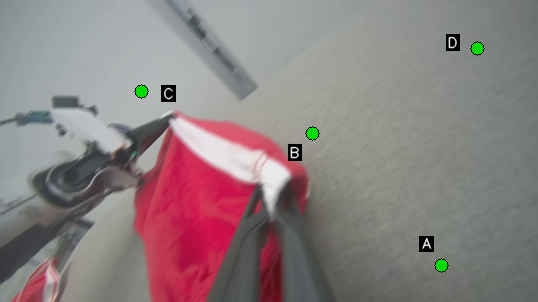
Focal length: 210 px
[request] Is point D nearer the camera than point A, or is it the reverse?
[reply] point A
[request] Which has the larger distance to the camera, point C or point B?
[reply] point C
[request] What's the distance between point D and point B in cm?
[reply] around 11.7 cm
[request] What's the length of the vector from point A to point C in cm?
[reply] around 70.7 cm
